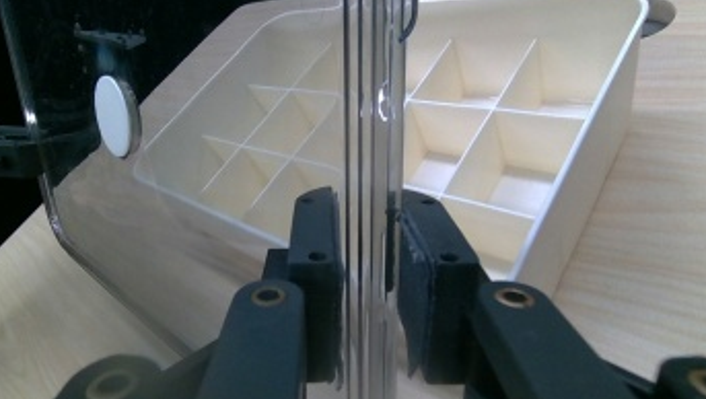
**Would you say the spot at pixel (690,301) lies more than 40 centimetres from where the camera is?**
No

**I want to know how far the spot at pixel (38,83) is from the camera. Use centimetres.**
25.3 centimetres

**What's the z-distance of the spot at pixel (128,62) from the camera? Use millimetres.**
190 millimetres

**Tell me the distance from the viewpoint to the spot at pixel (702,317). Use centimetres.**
19.8 centimetres

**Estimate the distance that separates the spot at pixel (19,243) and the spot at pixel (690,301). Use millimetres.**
620 millimetres

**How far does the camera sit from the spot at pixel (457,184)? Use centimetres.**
24.1 centimetres

